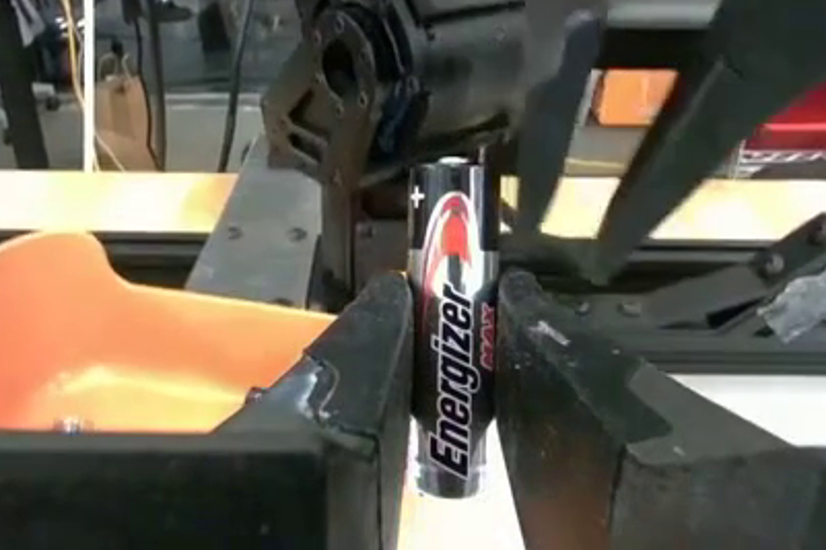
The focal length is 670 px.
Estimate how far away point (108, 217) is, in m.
0.366
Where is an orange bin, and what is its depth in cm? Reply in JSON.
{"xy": [110, 355], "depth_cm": 24.8}
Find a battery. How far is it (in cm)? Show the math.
Pixel: (454, 184)
Edge pixels: (453, 159), (453, 497)
Apparent size = 497 - 159 = 338 px
Real size ≈ 4.9 cm
Depth = focal length * real size / apparent size = 670 * 4.9 / 338 = 9.7 cm
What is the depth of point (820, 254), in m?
0.240
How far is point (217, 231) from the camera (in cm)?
30.5
